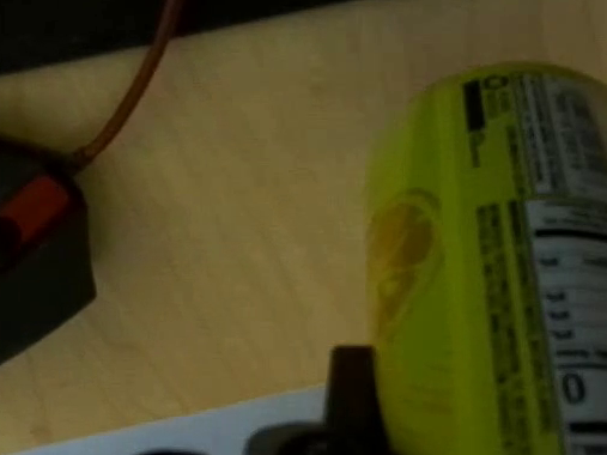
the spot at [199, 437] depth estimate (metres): 0.69
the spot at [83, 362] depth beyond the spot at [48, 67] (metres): 0.06
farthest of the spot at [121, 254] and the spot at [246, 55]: spot at [121, 254]
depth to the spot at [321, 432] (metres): 0.12
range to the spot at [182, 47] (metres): 0.21
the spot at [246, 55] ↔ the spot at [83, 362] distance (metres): 0.12
